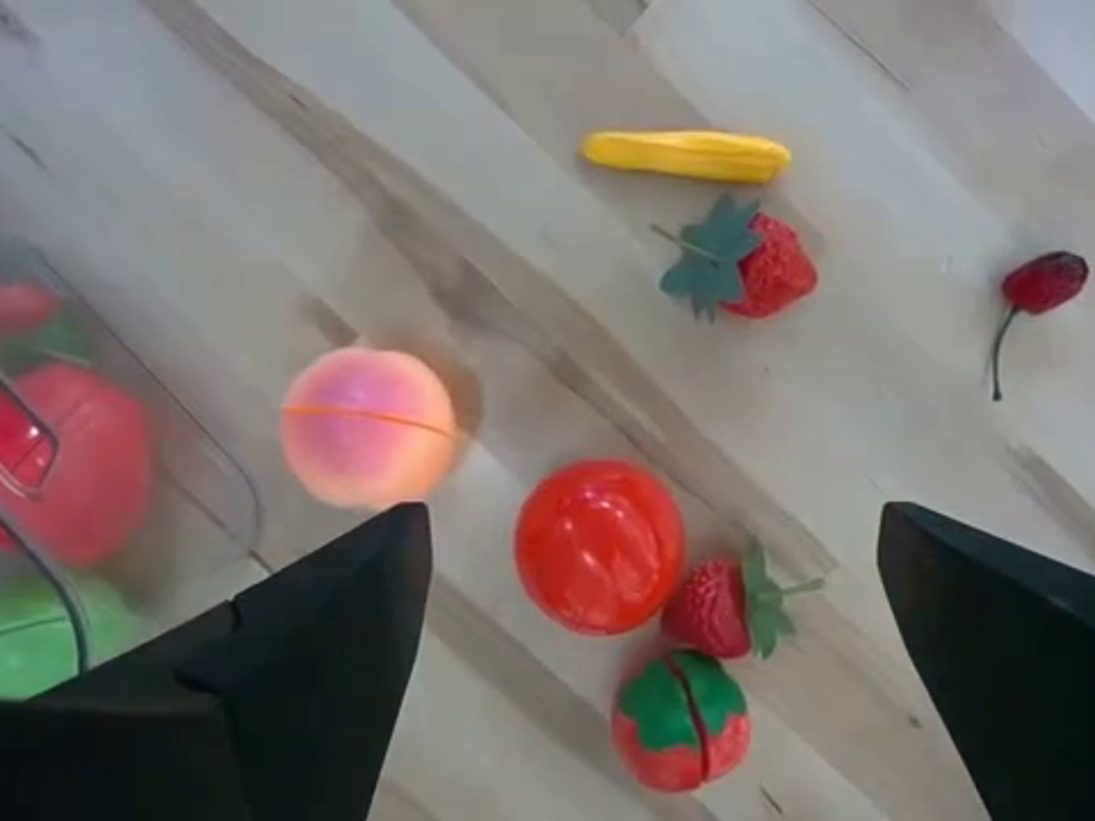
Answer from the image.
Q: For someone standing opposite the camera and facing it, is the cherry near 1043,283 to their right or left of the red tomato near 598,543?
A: Left
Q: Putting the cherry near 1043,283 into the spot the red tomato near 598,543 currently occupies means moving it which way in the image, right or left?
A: Left
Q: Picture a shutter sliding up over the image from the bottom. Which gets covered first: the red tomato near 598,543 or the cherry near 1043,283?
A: The red tomato
